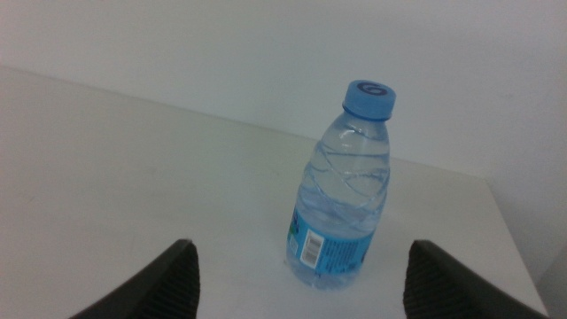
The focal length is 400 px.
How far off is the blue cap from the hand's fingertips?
approximately 14.5 cm

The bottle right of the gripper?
yes

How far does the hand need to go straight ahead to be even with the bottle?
approximately 14.3 cm

